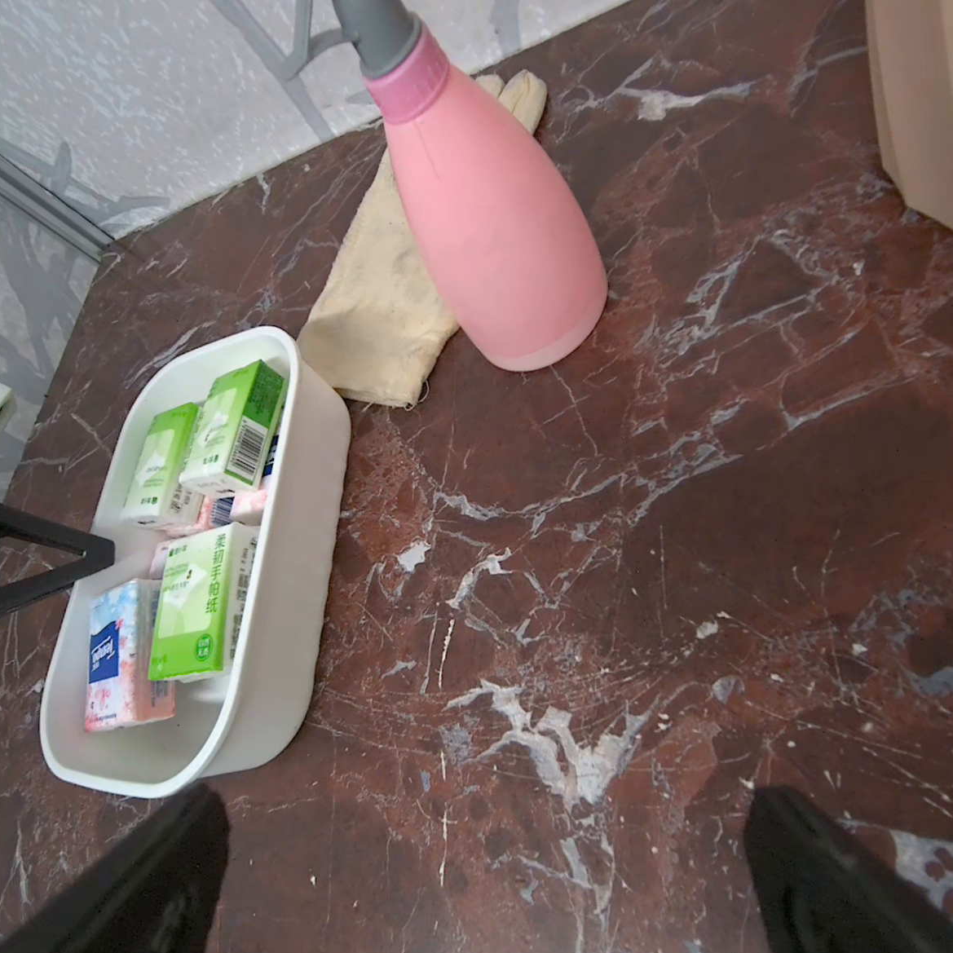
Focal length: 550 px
left/right shift for the dark blue label at (108, 662) ... Left by 0.215 m.
the barcode at (248, 451) horizontal side vs hand ... Left.
tool tip to the barcode at (248, 451) along axis ... 0.237 m.
